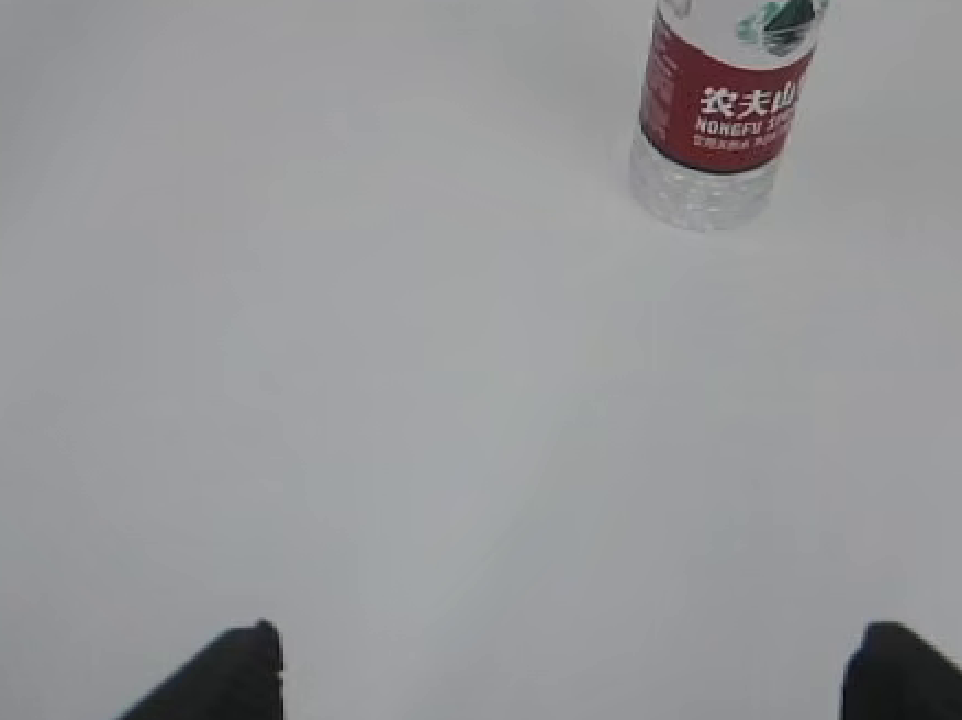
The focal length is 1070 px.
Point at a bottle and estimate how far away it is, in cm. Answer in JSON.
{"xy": [732, 88], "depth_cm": 40.0}
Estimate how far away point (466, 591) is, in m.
0.36
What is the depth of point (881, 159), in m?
0.50
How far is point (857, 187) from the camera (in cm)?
48.5
